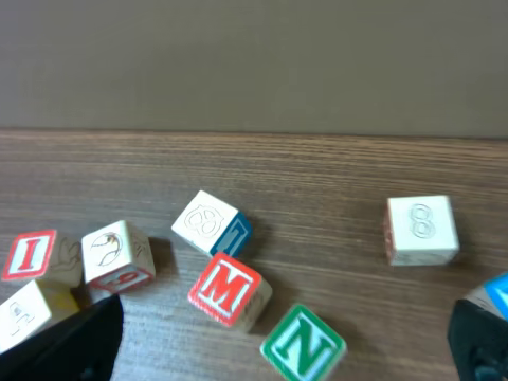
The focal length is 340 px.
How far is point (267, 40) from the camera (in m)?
0.190
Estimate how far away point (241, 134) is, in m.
0.264
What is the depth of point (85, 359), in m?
0.078
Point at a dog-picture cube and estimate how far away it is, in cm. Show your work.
Pixel: (421, 237)
Opposite edges: (419, 197), (423, 265)
Apparent size = sqrt((423 - 419)**2 + (265 - 197)**2) = 68 px
Physical size ~ 3.7 cm
Distance from the camera = focal length * physical size / apparent size = 340 * 3.7 / 68 = 18.5 cm
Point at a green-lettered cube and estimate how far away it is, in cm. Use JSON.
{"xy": [304, 347], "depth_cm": 15.7}
